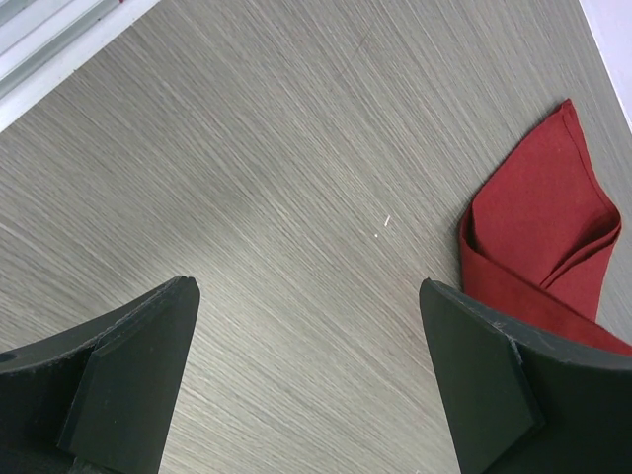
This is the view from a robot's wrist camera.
Depth to the dark red cloth napkin at (540,227), please. [centimetres] Digits only.
Answer:
45.6
The dark red cloth napkin at (540,227) is on the left or the right of the end effector?
Answer:
right
